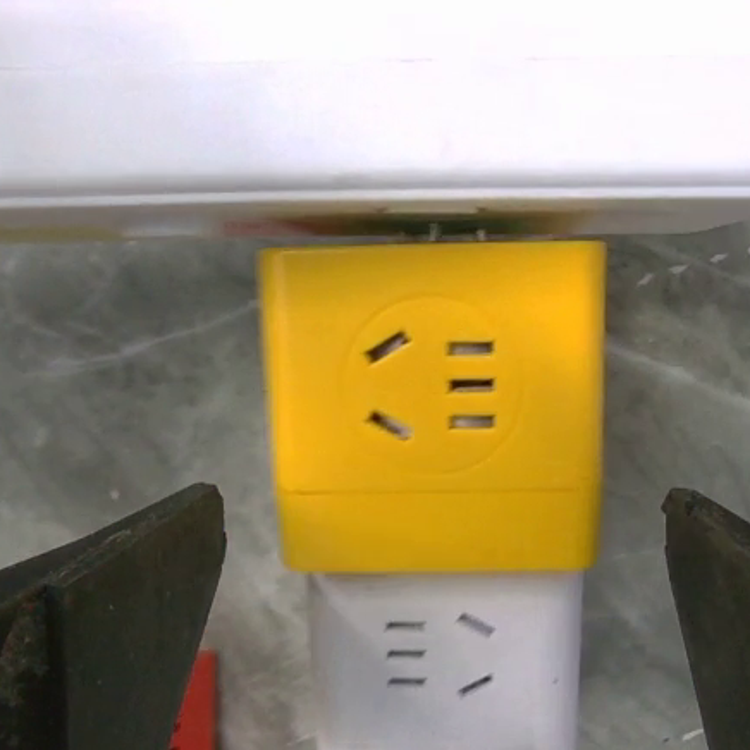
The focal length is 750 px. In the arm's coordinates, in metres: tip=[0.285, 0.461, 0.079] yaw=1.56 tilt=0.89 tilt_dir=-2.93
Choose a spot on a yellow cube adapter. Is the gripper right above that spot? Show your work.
Yellow cube adapter: pixel (432, 339)
Going straight down, the gripper lands at: (440, 503)
Offset right in the image ≈ 0.007 m
Offset up in the image ≈ 0.030 m
Image right, in the arm's axes = (cos(yaw), sin(yaw)) = (cos(1.56), sin(1.56)) = (0.011, 1.000)
Image up, in the arm's axes = (-sin(yaw), cos(yaw)) = (-1.000, 0.011)
Move = offset right * image right + offset up * image up = 0.007 * (0.011, 1.000) + 0.030 * (-1.000, 0.011) = (-0.030, 0.007) m
Goal = tip + move = (0.285, 0.461) + (-0.030, 0.007) = (0.255, 0.468) m
Length of the move = sqrt((-0.030)^2 + 0.007^2) = 0.031 m
Lined up (within 0.02 m)? 0.031 >= 0.02, so no
